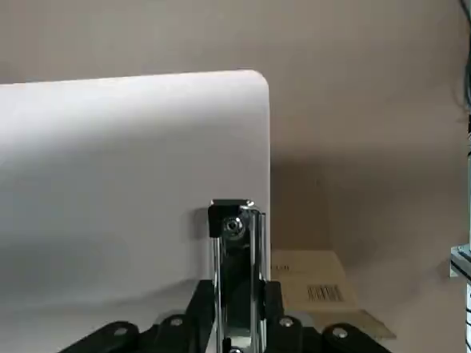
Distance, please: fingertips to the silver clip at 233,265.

0.9 inches

